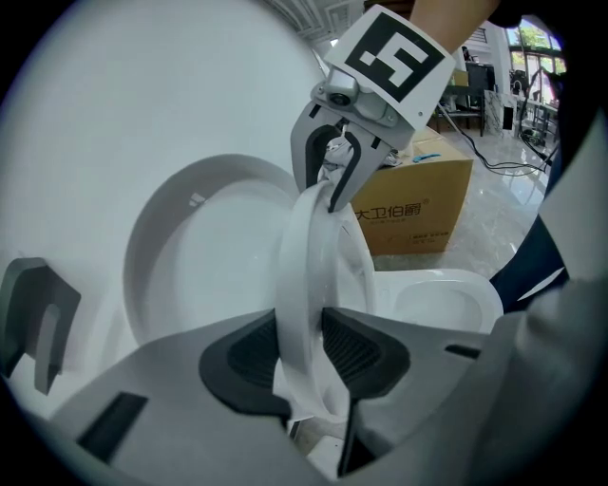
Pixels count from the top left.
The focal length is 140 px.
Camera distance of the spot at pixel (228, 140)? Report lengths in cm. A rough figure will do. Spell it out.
Thirty-six centimetres.

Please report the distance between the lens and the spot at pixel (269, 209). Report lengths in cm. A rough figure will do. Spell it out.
Twenty-three centimetres.

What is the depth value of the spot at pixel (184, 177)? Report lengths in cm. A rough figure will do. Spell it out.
Eleven centimetres.

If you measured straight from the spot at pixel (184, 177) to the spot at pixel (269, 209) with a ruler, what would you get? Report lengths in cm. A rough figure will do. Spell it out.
Thirteen centimetres.

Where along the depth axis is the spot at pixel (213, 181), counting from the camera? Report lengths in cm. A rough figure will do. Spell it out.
Fifteen centimetres.

